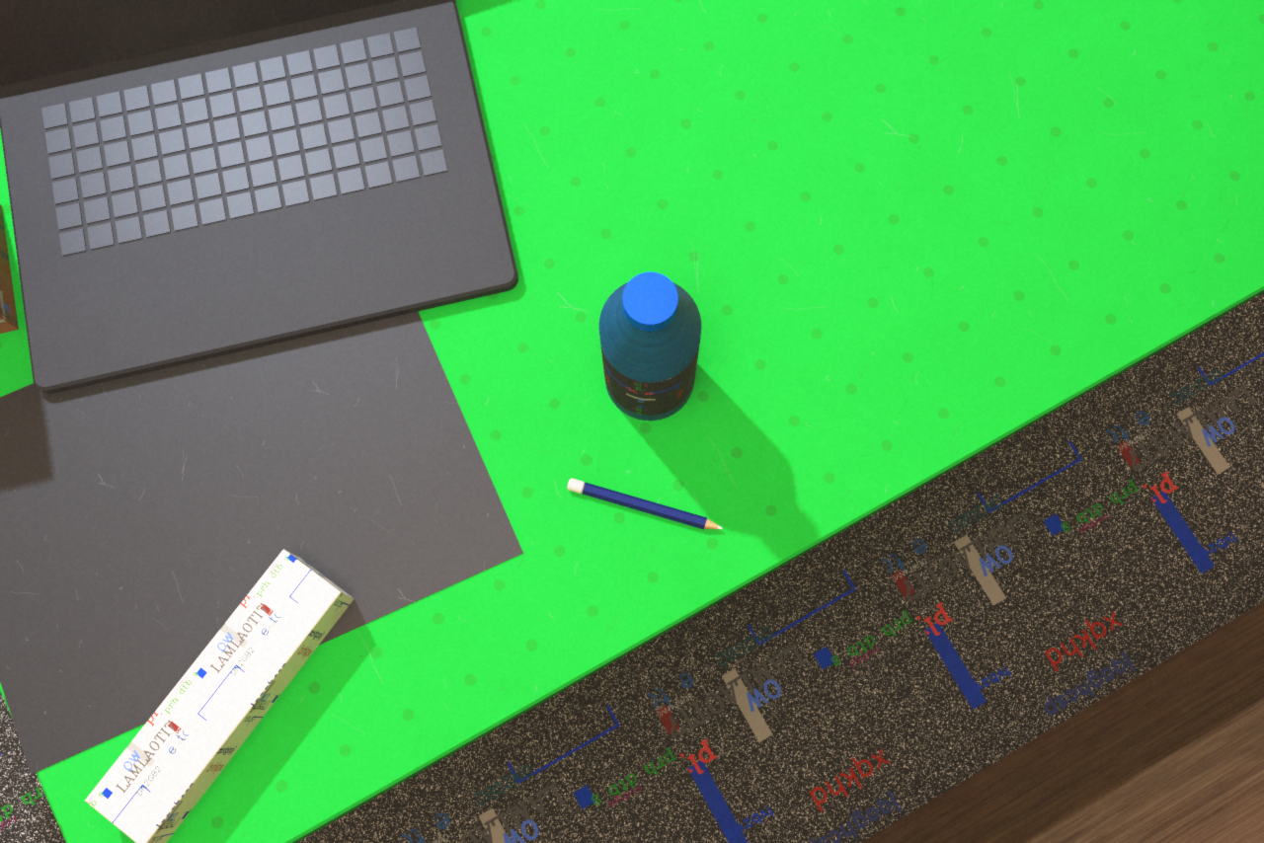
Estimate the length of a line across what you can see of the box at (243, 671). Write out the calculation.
True size ≈ 18.4 cm
Edges: (120, 828), (320, 574)
Apparent size = √((320 - 120)² + (828 - 574)²) = 323 px
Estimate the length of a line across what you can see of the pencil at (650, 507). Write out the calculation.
True size ≈ 10.2 cm
Edges: (568, 483), (721, 528)
Apparent size = √((721 - 568)² + (528 - 483)²) = 159 px
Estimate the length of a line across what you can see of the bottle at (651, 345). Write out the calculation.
True size ≈ 5.6 cm
Edges: (600, 345), (698, 345)
Apparent size = 698 - 600 = 98 px
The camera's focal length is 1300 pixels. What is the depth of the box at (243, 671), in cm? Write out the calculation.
Distance = focal length · true size / apparent size = 1300 · 18.4 / 323 = 74.1 cm
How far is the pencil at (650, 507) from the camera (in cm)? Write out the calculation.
Distance = focal length · true size / apparent size = 1300 · 10.2 / 159 = 83.4 cm
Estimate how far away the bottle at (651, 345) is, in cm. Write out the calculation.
Distance = focal length · true size / apparent size = 1300 · 5.6 / 98 = 74.3 cm
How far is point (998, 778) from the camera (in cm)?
146.5
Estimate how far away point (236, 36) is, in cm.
90.1
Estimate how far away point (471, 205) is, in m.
0.88
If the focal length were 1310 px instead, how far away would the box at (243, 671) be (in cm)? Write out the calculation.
Distance = focal length · true size / apparent size = 1310 · 18.4 / 323 = 74.6 cm
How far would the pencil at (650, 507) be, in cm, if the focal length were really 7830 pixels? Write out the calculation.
Distance = focal length · true size / apparent size = 7830 · 10.2 / 159 = 502.3 cm
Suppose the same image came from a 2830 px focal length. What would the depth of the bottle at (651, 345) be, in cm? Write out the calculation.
Distance = focal length · true size / apparent size = 2830 · 5.6 / 98 = 161.7 cm
